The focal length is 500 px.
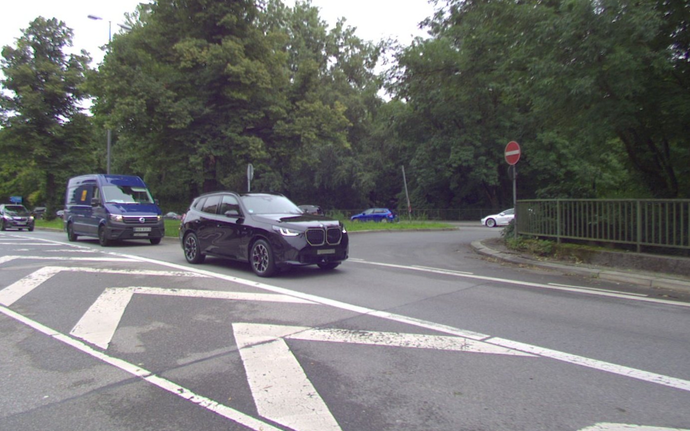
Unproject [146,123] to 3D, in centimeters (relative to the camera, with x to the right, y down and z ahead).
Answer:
(-838, -379, 2046)

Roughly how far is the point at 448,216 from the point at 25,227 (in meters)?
37.0

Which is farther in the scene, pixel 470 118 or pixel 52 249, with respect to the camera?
pixel 470 118

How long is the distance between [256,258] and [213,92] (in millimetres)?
14616

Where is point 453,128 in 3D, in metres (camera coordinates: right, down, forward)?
(10.24, -7.98, 47.60)

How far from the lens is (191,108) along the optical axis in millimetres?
21357

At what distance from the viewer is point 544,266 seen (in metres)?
10.9

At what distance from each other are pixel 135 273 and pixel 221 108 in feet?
47.8

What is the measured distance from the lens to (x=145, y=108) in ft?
75.0

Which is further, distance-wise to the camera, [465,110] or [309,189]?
[309,189]

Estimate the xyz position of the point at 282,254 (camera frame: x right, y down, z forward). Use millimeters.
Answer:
(-1208, 716, 9547)

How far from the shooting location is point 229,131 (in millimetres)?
22134

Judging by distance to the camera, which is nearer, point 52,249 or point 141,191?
point 52,249

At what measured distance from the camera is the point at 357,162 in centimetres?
5240

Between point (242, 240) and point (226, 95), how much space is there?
1896 cm

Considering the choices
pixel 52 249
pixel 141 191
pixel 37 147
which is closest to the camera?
pixel 52 249

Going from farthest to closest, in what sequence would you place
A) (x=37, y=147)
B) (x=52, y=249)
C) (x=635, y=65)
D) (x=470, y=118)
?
(x=470, y=118) > (x=37, y=147) > (x=52, y=249) > (x=635, y=65)

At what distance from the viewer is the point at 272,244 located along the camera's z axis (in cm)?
941

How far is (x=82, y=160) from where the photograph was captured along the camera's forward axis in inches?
1486

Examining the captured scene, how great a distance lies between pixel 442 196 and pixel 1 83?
1580 inches

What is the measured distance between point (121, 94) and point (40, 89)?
22.1 m

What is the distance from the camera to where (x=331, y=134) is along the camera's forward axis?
77.5 feet

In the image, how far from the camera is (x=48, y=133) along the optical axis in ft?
118
